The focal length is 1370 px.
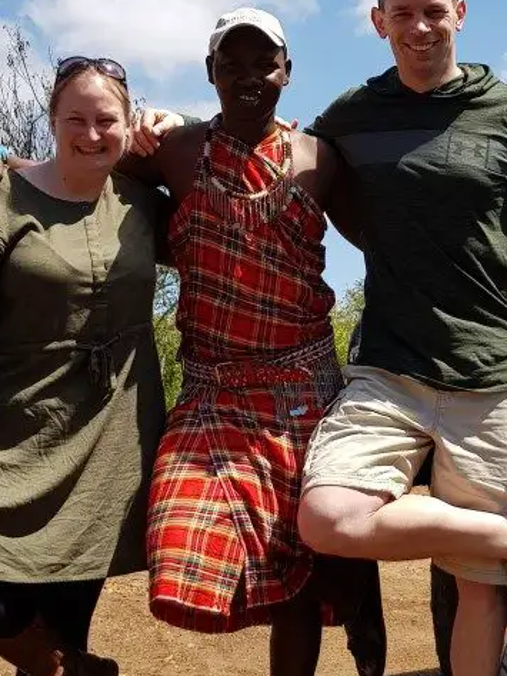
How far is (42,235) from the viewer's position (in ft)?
10.4

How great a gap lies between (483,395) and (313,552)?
548mm

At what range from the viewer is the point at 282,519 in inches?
127

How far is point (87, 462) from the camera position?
322 centimetres

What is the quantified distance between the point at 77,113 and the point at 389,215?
2.51ft

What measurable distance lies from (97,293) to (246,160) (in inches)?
18.8

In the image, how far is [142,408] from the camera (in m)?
3.34

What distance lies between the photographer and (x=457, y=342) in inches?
127

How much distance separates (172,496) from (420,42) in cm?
122

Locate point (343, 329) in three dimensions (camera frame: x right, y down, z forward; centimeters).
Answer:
(141, -14, 2146)

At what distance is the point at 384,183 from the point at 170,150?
54cm

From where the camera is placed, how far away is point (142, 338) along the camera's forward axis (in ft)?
11.0

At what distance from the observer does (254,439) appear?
10.7 feet

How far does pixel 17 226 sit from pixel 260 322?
0.61 meters

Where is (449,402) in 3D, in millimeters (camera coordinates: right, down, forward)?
(468, 154, 3270)

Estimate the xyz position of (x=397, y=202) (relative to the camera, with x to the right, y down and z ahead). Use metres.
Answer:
(0.34, -0.32, 3.26)

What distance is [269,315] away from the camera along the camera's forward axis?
10.8ft

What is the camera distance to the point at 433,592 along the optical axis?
424 centimetres
